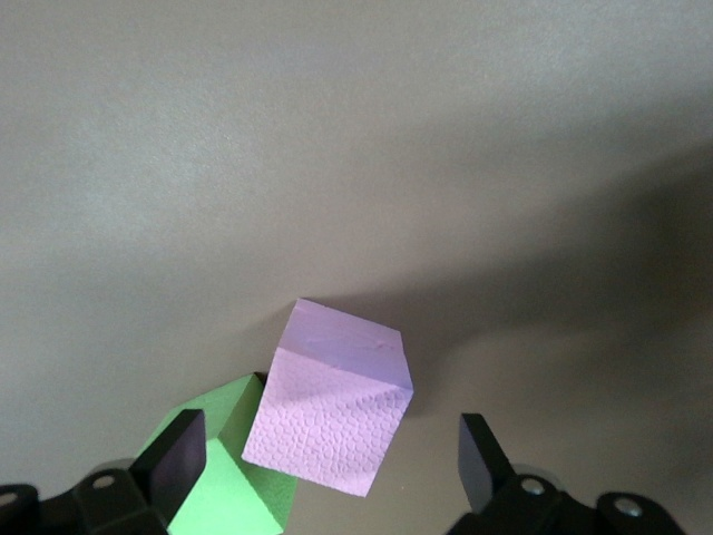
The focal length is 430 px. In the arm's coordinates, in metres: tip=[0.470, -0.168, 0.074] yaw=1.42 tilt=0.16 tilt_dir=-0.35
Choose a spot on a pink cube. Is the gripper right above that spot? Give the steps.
Pink cube: pixel (328, 409)
Going straight down, the gripper lands at: (336, 410)
Offset right in the image ≈ -0.003 m
Offset up in the image ≈ 0.001 m
Image right, in the arm's axes = (cos(yaw), sin(yaw)) = (cos(1.42), sin(1.42)) = (0.150, 0.989)
Image up, in the arm's axes = (-sin(yaw), cos(yaw)) = (-0.989, 0.150)
Move = offset right × image right + offset up × image up = -0.003 × (0.150, 0.989) + 0.001 × (-0.989, 0.150) = (-0.001, -0.003) m
Goal = tip + move = (0.470, -0.168) + (-0.001, -0.003) = (0.469, -0.171) m
Length of the move = √((-0.001)² + (-0.003)²) = 0.003 m
Lined up (within 0.02 m)? 0.003 < 0.02, so yes
